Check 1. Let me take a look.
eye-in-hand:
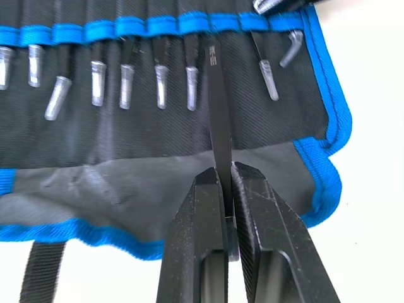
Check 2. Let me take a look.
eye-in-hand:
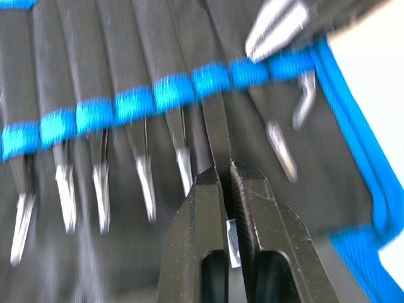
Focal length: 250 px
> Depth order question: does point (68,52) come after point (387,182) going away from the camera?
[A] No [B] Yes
[B] Yes
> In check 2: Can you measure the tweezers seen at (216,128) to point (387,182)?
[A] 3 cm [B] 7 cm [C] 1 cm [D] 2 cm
[B] 7 cm
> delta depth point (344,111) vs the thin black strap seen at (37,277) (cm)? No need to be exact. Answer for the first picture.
2 cm
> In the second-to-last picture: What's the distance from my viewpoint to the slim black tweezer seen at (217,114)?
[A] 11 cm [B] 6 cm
[A] 11 cm
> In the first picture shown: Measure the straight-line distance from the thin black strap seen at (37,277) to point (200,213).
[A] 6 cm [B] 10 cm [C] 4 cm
[B] 10 cm
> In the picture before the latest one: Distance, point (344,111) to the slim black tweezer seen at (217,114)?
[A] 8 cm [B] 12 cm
[A] 8 cm
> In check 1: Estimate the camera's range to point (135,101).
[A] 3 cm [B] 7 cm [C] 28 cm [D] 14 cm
[D] 14 cm
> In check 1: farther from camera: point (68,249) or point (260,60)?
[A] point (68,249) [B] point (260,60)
[B] point (260,60)
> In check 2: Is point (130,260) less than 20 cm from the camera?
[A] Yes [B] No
[A] Yes
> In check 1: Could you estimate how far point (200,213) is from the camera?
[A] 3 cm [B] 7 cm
[B] 7 cm
